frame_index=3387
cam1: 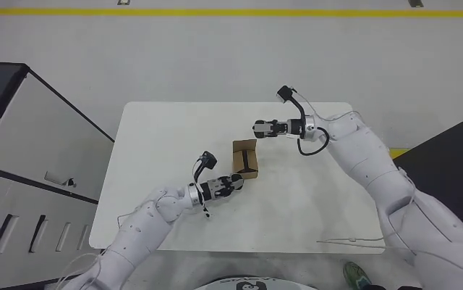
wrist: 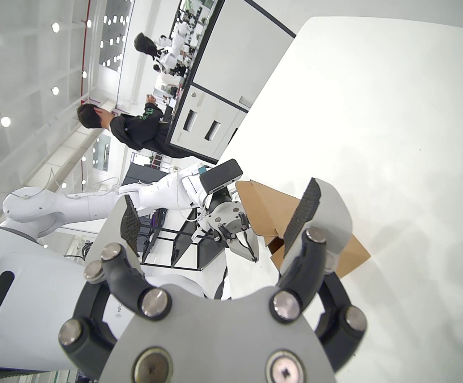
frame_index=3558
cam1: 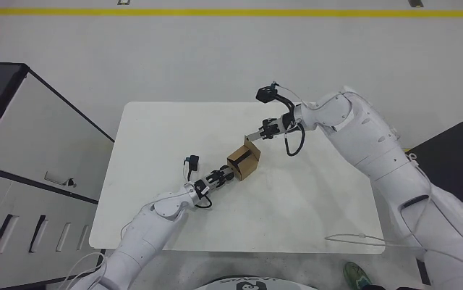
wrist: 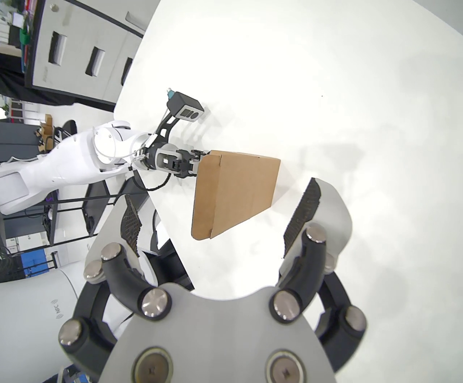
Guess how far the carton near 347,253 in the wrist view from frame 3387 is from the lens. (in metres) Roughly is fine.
0.20
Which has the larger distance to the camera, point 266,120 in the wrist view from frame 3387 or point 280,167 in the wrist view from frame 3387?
point 266,120 in the wrist view from frame 3387
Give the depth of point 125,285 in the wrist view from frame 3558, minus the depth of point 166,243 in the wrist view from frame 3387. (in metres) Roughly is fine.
-3.62
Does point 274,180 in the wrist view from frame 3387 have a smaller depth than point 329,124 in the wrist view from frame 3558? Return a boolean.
false
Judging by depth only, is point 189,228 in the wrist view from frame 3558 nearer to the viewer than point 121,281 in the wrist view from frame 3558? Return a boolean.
false
